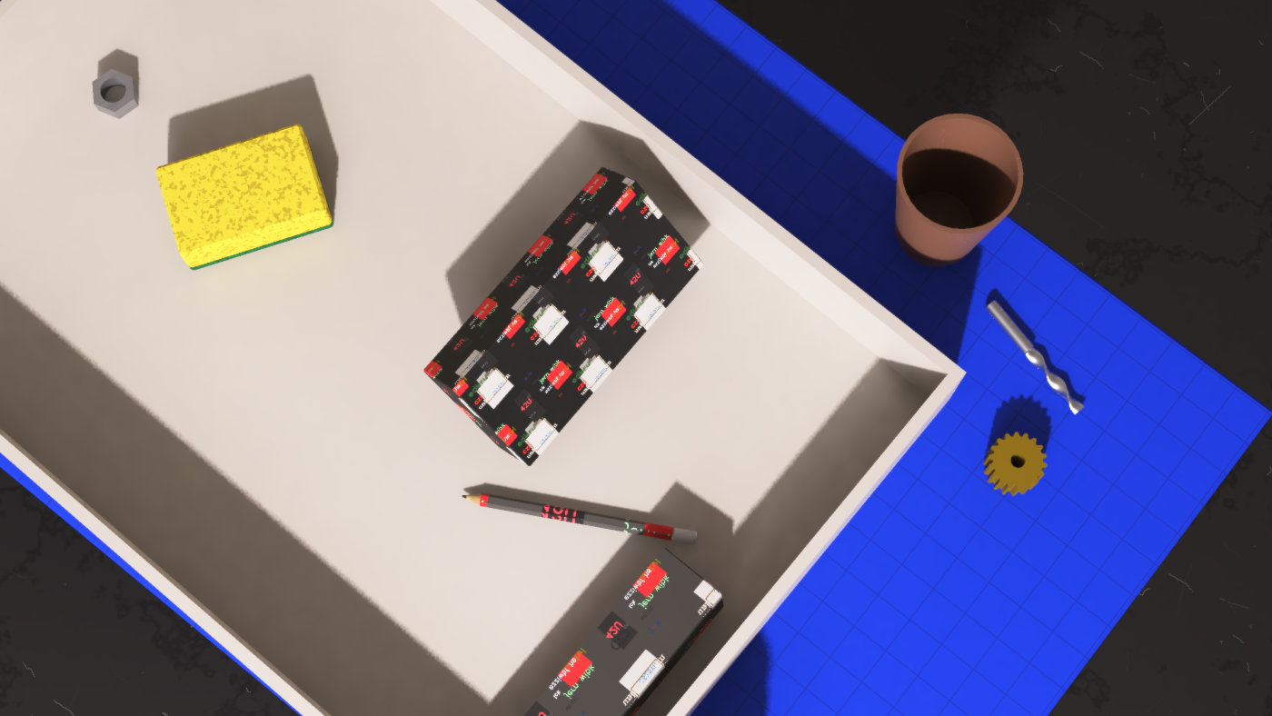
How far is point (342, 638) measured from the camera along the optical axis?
1.334 metres

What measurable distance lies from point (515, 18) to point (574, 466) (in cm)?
27.8

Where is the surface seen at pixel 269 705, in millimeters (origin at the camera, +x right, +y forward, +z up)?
(-367, 2202, -348)

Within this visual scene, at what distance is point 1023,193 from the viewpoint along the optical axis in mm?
2322

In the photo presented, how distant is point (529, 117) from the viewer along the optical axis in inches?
55.54

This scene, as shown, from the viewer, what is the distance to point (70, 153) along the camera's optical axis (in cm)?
140.6

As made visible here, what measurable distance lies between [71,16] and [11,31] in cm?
6.0

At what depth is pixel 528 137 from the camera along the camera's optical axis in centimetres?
140.8

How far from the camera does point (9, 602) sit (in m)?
2.227

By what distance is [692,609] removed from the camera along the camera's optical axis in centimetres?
129.5

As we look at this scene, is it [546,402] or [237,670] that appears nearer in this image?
[546,402]

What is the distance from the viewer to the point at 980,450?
1.363m

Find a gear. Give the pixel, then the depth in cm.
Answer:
(1020, 455), 134.2 cm

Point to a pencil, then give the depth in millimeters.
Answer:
(583, 518), 1343 millimeters

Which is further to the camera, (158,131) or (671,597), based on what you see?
(158,131)

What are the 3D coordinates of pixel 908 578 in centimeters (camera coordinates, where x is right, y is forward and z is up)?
(16.6, 134.4, -13.5)

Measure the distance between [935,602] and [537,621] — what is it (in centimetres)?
24.3

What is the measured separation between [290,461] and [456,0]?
307 millimetres
